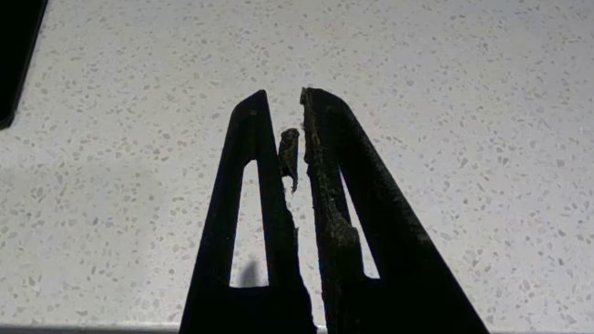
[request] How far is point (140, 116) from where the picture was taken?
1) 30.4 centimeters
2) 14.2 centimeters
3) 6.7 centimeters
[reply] 1
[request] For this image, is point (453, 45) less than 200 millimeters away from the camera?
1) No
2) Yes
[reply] 1
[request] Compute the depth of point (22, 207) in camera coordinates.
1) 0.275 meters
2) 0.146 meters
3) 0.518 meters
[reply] 1
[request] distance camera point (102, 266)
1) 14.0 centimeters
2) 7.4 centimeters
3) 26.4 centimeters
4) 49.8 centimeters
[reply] 3
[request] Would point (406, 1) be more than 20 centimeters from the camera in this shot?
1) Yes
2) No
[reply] 1
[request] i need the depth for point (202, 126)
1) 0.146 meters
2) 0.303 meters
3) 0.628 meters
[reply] 2
